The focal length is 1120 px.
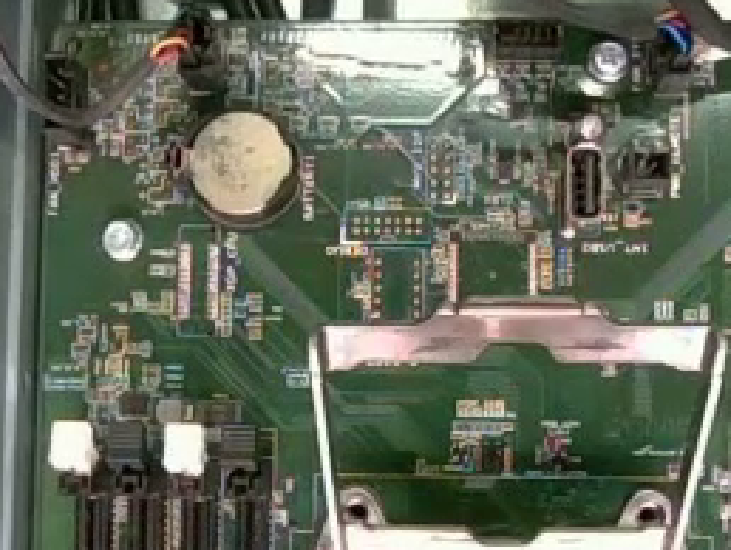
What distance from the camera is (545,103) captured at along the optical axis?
220 mm

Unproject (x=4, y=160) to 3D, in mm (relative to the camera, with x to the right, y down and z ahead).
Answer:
(-68, -21, 216)

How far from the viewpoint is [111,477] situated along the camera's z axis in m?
0.208

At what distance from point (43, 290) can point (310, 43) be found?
71mm

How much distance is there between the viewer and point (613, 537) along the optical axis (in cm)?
19.8

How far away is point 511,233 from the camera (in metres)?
0.217

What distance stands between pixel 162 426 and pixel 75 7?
94 mm

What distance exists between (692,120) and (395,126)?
0.058 m

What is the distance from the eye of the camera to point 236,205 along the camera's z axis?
0.716 feet

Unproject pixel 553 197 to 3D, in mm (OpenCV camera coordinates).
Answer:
(37, -15, 217)

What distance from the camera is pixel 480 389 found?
21.4 cm

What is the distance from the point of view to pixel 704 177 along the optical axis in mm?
216

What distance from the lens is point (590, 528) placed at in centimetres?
19.9

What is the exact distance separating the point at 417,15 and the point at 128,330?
3.48 inches
